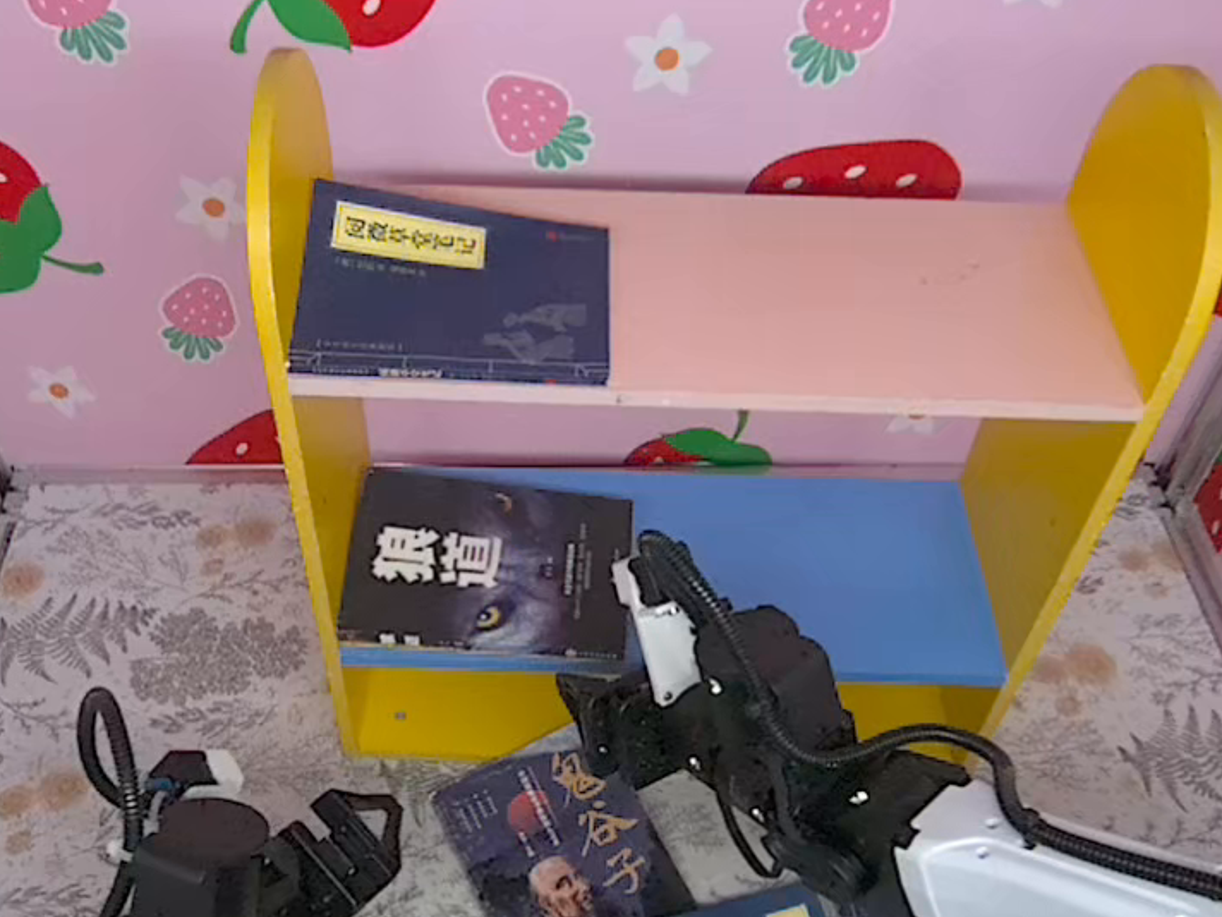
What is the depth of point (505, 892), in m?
0.95
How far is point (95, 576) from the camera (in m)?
1.17
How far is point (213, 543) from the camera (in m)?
1.20
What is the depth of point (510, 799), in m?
0.99
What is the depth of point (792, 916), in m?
0.92
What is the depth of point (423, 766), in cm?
102.9
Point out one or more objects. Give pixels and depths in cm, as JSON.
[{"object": "black wolf cover book", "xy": [433, 564], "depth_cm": 94.1}]
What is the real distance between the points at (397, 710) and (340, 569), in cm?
16.7
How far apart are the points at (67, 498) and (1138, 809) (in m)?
1.00
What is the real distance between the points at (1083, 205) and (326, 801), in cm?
61.7
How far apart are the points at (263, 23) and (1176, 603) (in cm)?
93.1
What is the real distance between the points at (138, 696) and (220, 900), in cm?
47.7
